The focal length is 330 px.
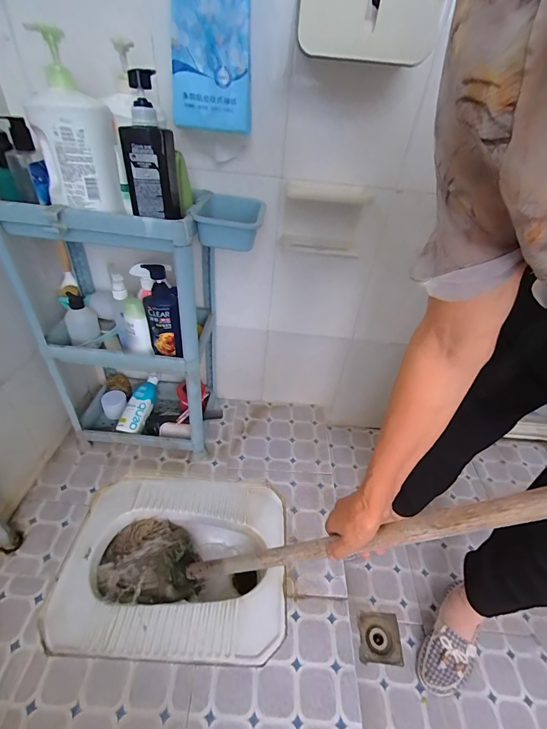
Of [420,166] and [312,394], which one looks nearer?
[420,166]

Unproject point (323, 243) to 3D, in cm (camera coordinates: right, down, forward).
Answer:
(11.6, -28.0, 76.6)

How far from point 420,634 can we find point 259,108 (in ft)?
3.914

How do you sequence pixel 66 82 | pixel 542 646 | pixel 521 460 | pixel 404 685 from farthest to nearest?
pixel 521 460 → pixel 542 646 → pixel 404 685 → pixel 66 82

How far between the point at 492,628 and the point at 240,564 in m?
0.650

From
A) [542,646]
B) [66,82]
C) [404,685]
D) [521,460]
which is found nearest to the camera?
[66,82]

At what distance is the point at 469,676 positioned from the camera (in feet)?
2.320

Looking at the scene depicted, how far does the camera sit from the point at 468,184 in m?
0.216

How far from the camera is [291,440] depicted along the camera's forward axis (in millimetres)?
1039

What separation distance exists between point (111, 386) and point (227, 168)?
2.417 ft

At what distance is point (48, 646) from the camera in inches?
25.21

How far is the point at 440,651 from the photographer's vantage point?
71.0 centimetres

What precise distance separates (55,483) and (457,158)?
108.1 cm

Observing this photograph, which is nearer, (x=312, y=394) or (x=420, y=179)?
(x=420, y=179)

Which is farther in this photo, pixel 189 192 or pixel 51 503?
pixel 51 503

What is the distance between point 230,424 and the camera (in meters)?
1.082

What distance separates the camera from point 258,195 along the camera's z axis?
77.3 centimetres

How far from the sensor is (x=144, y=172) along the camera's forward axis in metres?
0.530

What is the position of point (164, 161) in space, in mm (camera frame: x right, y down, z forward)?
(-172, -321, 523)

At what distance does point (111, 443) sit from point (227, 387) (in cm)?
37.6

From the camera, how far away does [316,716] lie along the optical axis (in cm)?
57.9

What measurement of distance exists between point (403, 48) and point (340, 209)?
0.921 ft

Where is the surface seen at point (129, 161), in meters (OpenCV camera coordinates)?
(-0.227, -0.319, 0.520)
